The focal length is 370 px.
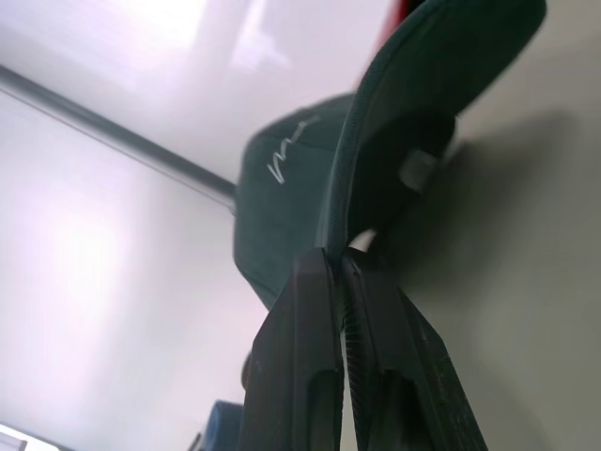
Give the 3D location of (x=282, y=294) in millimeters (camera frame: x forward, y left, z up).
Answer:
(78, 4, -14)

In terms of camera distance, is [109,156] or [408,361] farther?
[109,156]

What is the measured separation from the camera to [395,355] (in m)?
0.062

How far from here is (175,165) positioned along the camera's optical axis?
3.044ft

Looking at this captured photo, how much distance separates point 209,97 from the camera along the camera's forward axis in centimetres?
86.2

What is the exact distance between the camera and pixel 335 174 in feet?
0.311

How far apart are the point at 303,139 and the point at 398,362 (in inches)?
6.96

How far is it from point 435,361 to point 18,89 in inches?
43.89

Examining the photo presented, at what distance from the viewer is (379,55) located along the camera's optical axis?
0.306ft

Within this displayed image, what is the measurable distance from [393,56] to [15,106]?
1064mm

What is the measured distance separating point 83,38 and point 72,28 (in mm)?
26

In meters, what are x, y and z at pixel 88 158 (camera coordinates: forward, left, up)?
(0.913, 0.526, 0.173)

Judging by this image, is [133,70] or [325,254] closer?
[325,254]

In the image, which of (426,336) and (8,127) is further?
(8,127)

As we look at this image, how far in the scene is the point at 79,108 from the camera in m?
0.896

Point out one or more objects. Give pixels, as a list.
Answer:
- cap (413,103)

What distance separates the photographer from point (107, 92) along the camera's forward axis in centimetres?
88.1

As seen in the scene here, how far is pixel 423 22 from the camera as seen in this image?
0.317ft
